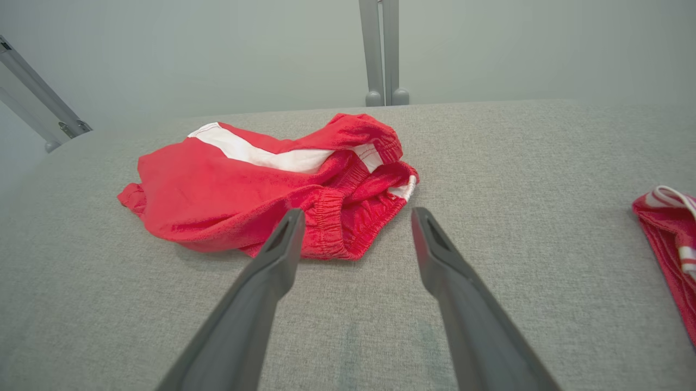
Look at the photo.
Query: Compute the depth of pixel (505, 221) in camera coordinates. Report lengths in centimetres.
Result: 22.1
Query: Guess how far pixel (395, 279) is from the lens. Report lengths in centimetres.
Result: 20.1
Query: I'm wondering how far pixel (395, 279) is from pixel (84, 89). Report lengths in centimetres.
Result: 106.6
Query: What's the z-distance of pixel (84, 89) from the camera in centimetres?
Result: 76.2
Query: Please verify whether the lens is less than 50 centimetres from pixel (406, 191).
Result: Yes
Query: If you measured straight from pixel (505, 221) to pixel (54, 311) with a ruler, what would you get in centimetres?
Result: 40.9
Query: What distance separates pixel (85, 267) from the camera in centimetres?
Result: 25.4
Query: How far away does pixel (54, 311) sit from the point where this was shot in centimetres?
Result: 22.9
